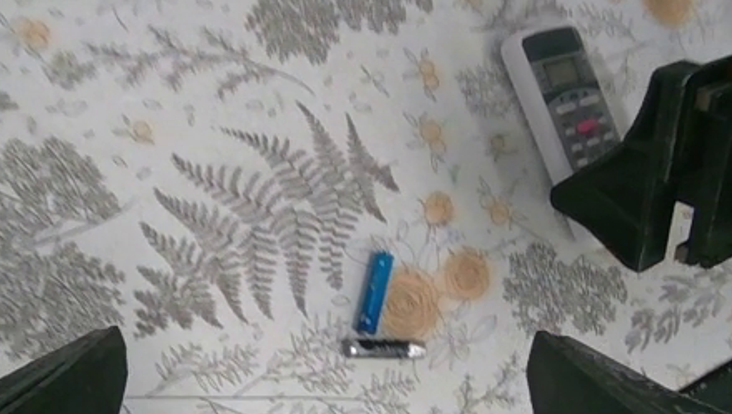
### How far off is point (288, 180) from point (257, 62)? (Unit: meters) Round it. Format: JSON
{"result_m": 0.06}

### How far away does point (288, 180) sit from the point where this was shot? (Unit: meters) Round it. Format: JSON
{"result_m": 0.37}

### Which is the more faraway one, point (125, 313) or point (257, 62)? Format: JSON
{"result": "point (257, 62)"}

